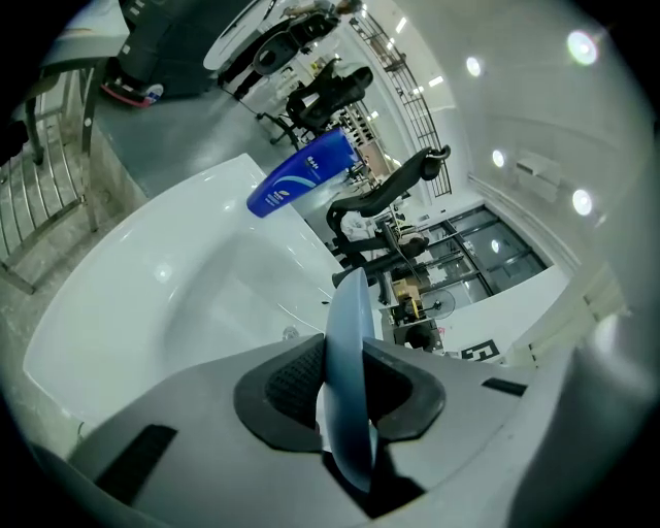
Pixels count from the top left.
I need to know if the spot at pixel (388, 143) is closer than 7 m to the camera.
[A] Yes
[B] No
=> [A]
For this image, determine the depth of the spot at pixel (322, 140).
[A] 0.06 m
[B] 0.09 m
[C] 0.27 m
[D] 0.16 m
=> [D]
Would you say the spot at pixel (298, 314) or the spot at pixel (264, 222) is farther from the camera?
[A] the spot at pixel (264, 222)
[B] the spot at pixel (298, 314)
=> [B]
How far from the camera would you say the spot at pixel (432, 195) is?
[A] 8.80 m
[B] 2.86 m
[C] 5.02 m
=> [C]
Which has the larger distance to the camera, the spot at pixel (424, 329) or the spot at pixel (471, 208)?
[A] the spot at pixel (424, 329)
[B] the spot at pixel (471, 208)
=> [B]
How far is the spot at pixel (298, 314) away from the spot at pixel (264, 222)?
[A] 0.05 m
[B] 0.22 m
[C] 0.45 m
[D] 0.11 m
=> [B]
